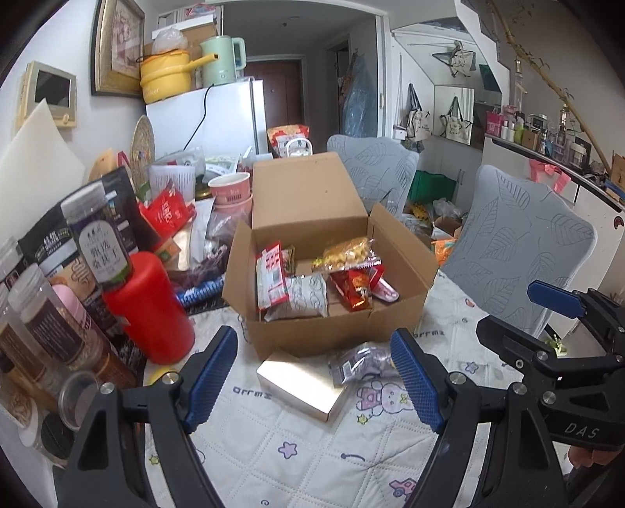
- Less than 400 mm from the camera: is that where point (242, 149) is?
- no
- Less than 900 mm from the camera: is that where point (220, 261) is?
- yes
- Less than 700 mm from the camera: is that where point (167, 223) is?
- yes
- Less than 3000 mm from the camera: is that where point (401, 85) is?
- yes
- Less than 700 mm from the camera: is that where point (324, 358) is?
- yes
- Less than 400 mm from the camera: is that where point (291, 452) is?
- yes
